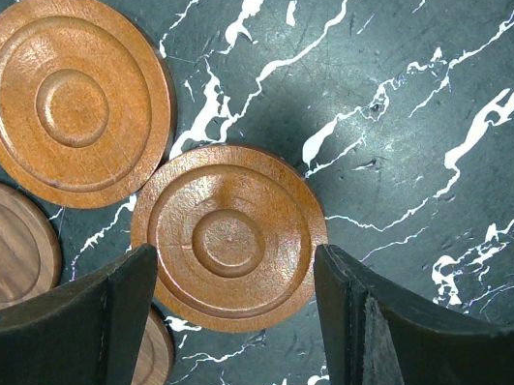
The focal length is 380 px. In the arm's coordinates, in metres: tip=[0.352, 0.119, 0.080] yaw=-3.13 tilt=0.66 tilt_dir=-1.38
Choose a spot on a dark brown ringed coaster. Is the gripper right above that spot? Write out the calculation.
Dark brown ringed coaster: at (227, 236)
Spot straight below the gripper: (251, 215)
Gap right in the picture: about -0.013 m
Gap up in the picture: about -0.014 m
Picture right, in the arm's axes = (cos(yaw), sin(yaw)) = (cos(-3.13), sin(-3.13)) = (-1.000, -0.012)
Picture up, in the arm's axes = (-sin(yaw), cos(yaw)) = (0.012, -1.000)
Move = gap right * picture right + gap up * picture up = -0.013 * (-1.000, -0.012) + (-0.014) * (0.012, -1.000) = (0.013, 0.014) m
Goal = tip + move = (0.352, 0.119) + (0.013, 0.014) = (0.365, 0.133) m
Length of the move = sqrt(0.013^2 + 0.014^2) = 0.019 m
Lined up (within 0.02 m)? 0.019 < 0.02, so yes
